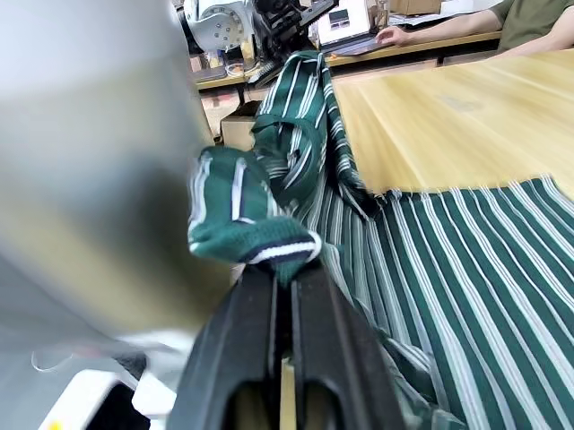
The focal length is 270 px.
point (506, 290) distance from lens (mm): 224
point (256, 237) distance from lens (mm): 75
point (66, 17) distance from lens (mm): 94
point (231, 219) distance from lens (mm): 78
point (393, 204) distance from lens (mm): 337
